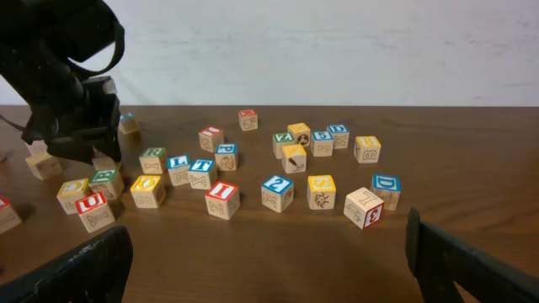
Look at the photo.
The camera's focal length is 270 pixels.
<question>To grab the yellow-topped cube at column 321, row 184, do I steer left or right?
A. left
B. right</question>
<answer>B</answer>
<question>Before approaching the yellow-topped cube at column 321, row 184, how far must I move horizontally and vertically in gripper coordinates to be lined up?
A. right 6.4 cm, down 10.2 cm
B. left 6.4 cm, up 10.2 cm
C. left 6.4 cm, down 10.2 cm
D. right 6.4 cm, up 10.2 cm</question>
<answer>A</answer>
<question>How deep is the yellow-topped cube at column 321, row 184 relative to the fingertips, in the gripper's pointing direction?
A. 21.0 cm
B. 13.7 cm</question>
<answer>A</answer>
